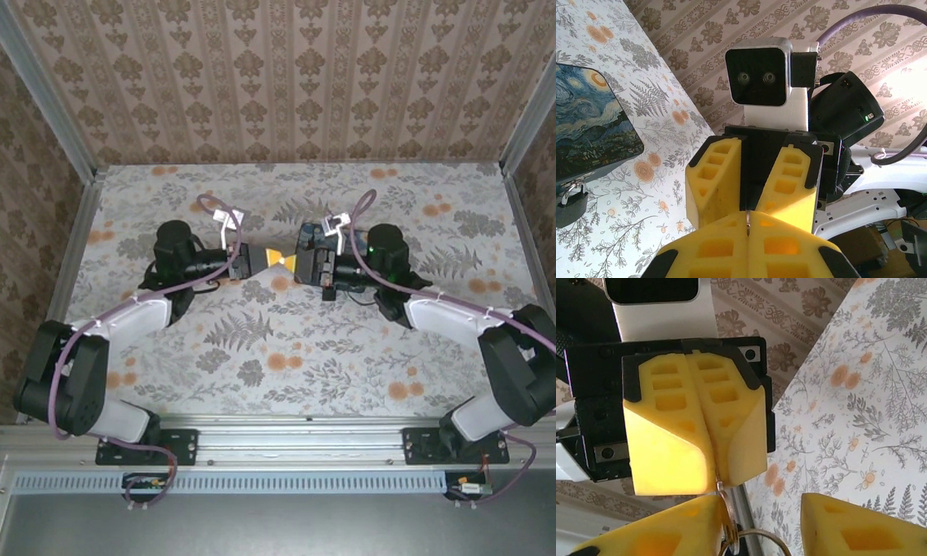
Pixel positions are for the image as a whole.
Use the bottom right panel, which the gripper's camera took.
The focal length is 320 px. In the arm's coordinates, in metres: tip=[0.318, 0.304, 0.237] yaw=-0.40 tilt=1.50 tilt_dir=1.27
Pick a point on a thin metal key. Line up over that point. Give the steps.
Thin metal key: pixel (719, 486)
Spot straight below the gripper: (762, 508)
Gap right in the picture ≈ -0.002 m
Gap up in the picture ≈ 0.003 m
Picture right, in the arm's axes = (cos(yaw), sin(yaw)) = (cos(-0.40), sin(-0.40)) = (0.921, -0.389)
Picture up, in the arm's axes = (-sin(yaw), cos(yaw)) = (0.389, 0.921)
Move = gap right × picture right + gap up × picture up = -0.002 × (0.921, -0.389) + 0.003 × (0.389, 0.921) = (-0.001, 0.004) m
Goal = tip + move = (0.318, 0.304) + (-0.001, 0.004) = (0.317, 0.308) m
Length of the move = √((-0.001)² + 0.004²) = 0.004 m
Lined up before the move (within 0.02 m)? 0.004 < 0.02, so yes
